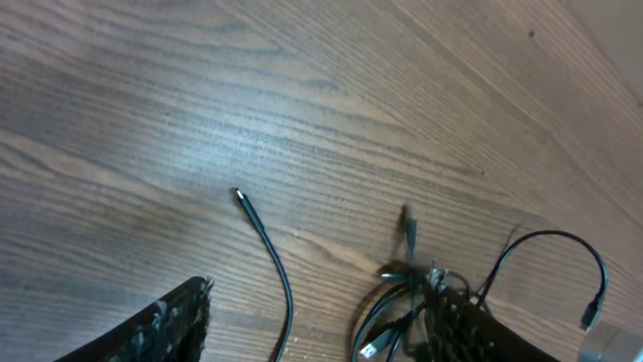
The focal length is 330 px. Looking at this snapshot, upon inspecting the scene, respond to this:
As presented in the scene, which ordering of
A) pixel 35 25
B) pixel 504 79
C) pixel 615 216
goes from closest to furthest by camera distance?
pixel 35 25, pixel 504 79, pixel 615 216

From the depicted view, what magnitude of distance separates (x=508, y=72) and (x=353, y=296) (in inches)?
11.85

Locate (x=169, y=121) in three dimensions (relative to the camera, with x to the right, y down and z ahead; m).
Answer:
(-0.099, -0.039, 0.211)

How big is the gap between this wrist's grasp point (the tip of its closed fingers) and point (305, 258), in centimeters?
17.2

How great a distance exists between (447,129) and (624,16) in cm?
32.1

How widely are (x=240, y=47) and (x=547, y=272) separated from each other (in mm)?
472

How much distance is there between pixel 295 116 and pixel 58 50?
0.147 meters

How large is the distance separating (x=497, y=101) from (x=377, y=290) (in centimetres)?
24.7

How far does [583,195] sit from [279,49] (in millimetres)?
484

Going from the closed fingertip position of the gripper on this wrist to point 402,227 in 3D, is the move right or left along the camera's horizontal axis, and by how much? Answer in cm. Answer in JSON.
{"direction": "right", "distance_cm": 7.7}

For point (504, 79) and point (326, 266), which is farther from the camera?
point (504, 79)

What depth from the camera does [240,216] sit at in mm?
237

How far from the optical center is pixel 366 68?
0.277 m

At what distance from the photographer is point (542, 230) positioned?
425 millimetres

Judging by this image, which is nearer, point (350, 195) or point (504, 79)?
point (350, 195)

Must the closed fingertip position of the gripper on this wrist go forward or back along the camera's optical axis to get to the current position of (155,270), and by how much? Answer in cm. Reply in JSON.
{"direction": "forward", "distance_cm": 11.8}

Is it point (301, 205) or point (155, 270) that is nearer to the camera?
point (155, 270)

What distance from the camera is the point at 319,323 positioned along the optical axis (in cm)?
27.6

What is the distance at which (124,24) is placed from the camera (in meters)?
0.195

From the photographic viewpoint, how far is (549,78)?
0.405m

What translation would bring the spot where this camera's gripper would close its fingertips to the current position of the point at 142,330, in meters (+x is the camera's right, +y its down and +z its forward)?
(-0.034, -0.005, -0.033)

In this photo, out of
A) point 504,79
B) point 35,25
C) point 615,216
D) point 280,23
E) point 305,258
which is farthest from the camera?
point 615,216

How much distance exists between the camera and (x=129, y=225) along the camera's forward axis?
20.4cm

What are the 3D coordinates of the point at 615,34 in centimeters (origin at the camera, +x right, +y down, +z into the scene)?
(39.5, -19.8, 43.6)

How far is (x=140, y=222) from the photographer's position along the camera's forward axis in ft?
0.680

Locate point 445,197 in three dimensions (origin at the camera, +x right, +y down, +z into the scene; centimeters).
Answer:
(12.7, 1.6, 33.5)

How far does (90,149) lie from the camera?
0.192 m
